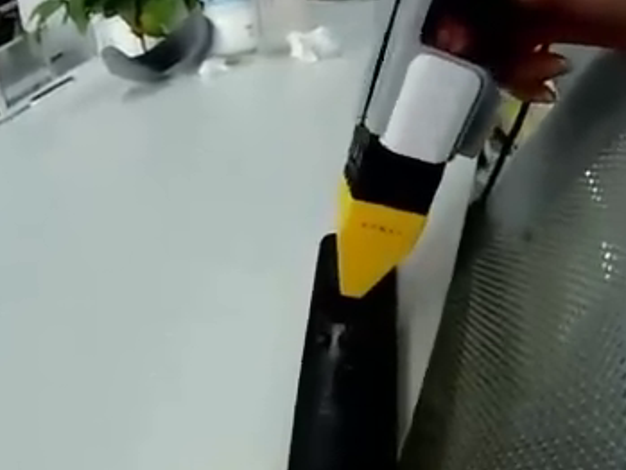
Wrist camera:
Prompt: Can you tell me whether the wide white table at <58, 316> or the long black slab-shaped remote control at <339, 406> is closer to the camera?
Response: long black slab-shaped remote control

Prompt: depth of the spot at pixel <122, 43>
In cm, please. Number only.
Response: 53

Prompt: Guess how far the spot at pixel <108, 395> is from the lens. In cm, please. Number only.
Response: 14

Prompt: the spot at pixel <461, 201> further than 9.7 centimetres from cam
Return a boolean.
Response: true

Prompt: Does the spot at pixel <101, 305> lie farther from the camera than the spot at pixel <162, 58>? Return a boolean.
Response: false

